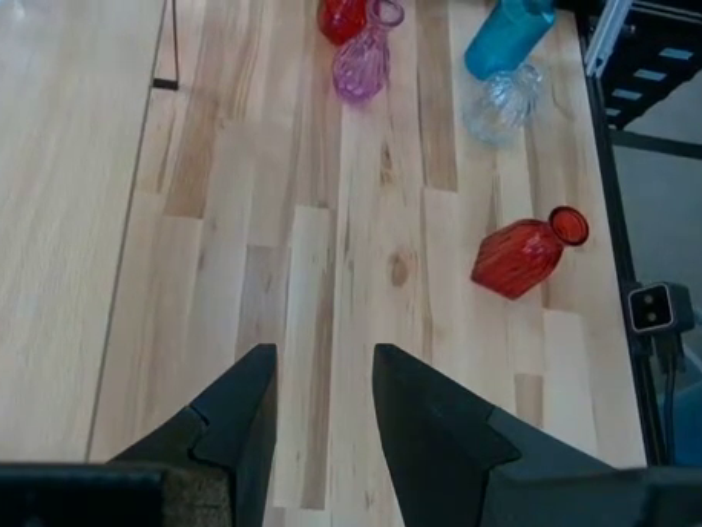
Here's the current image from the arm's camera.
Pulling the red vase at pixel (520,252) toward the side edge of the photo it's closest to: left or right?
right
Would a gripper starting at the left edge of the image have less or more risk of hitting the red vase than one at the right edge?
less
